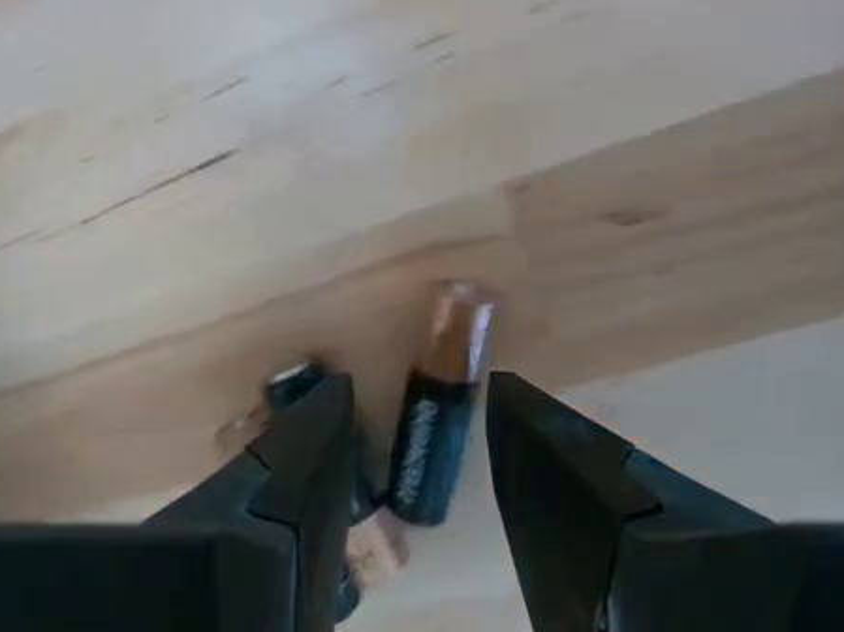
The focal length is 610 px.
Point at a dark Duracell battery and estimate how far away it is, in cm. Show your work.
Location: (444, 379)
Opposite edges: (412, 521), (465, 282)
Span in the image = √((465 − 412)² + (521 − 282)²) = 245 px
Actual span ≈ 5.0 cm
Distance = focal length × actual span ÷ span in the image = 610 × 5.0 ÷ 245 = 12.4 cm
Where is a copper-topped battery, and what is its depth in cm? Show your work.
Location: (465, 303)
Opposite edges: (445, 381), (472, 283)
Span in the image = √((472 − 445)² + (381 − 283)²) = 102 px
Actual span ≈ 2.0 cm
Distance = focal length × actual span ÷ span in the image = 610 × 2.0 ÷ 102 = 12.0 cm
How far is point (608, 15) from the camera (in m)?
0.103
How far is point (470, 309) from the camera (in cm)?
11.8
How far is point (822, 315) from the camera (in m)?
0.111
